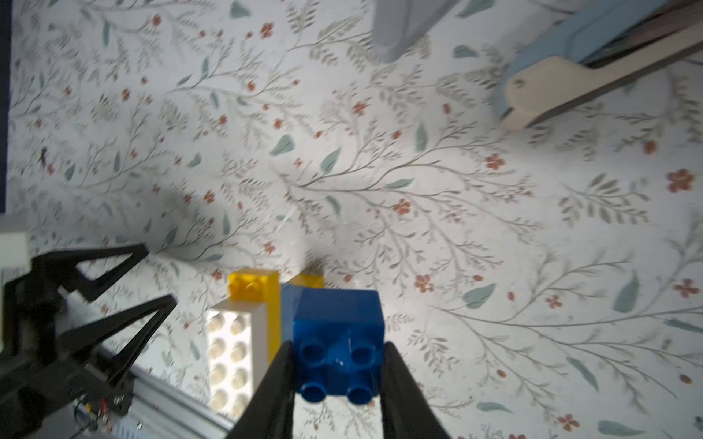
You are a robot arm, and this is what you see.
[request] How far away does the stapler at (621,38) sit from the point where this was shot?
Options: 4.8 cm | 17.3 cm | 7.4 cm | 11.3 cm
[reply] 17.3 cm
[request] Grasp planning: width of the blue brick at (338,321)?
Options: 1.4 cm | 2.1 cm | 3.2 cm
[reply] 3.2 cm
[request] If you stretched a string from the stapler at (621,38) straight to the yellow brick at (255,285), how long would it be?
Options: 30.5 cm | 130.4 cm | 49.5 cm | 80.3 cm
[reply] 30.5 cm
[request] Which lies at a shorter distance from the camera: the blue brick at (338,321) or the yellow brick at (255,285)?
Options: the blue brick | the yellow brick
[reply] the blue brick
